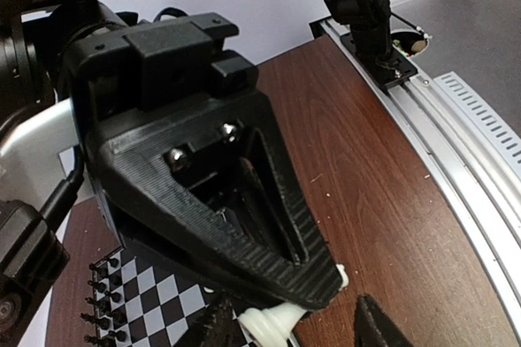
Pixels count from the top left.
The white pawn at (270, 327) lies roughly 0.6 in from the fingertips.
